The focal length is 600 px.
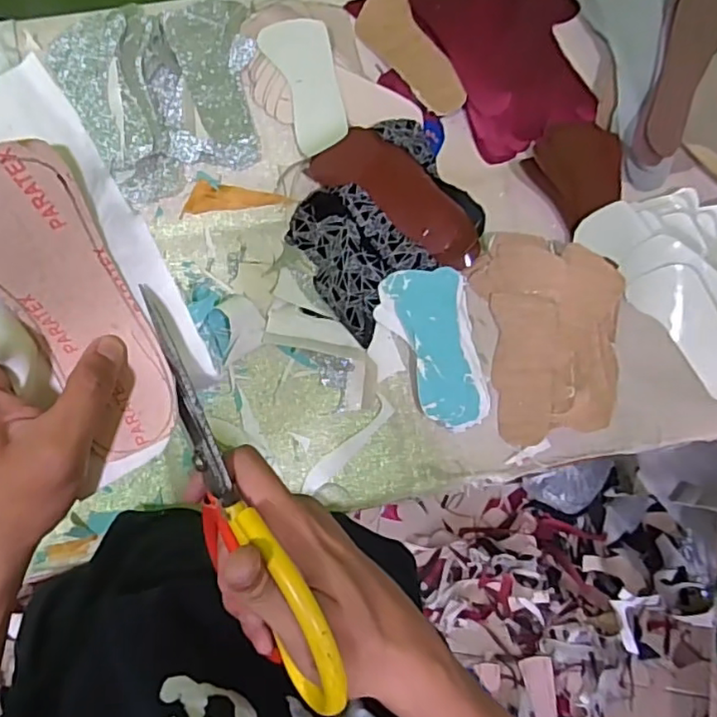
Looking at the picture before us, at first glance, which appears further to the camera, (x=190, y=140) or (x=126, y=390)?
(x=190, y=140)

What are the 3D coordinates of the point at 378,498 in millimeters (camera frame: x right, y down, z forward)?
(17, 153, 668)

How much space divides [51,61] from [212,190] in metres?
0.22

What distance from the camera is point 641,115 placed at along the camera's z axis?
0.75 meters

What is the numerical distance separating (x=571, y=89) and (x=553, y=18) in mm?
86

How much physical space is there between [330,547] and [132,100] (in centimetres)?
54.7

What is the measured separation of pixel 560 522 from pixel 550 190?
101.1cm

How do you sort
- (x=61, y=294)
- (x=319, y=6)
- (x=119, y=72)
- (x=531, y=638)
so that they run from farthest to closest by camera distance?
1. (x=531, y=638)
2. (x=319, y=6)
3. (x=119, y=72)
4. (x=61, y=294)

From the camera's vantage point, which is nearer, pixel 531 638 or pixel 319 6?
pixel 319 6

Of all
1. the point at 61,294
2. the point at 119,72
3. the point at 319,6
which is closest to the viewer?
the point at 61,294

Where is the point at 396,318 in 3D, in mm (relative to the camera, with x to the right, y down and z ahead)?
(35, -44, 682)

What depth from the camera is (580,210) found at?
740 millimetres

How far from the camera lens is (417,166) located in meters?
0.68

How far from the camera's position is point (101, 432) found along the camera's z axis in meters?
0.26

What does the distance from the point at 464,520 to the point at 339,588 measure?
126.2 centimetres

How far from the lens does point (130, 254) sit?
26.0 centimetres

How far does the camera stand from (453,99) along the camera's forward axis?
713mm

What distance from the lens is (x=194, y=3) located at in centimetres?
65.6

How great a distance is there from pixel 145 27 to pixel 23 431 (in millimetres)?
570

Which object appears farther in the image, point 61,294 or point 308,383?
point 308,383

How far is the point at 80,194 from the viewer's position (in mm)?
230

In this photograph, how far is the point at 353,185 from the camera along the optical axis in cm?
65.9

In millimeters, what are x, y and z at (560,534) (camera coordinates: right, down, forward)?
(458, 415, 1518)
